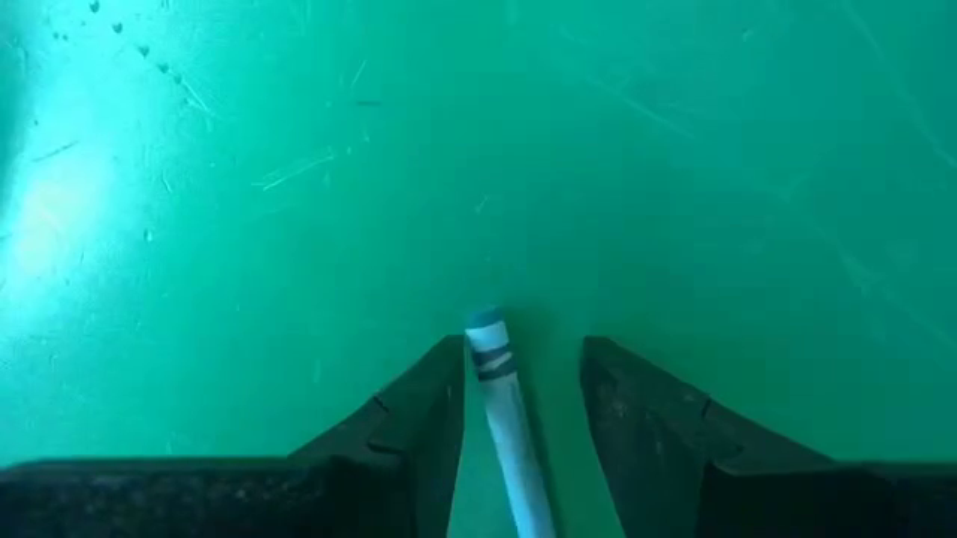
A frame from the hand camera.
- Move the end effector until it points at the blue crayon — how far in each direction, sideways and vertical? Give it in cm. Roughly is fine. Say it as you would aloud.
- Left one centimetre, down one centimetre.
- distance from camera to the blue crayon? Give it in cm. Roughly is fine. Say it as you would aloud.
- Ten centimetres.
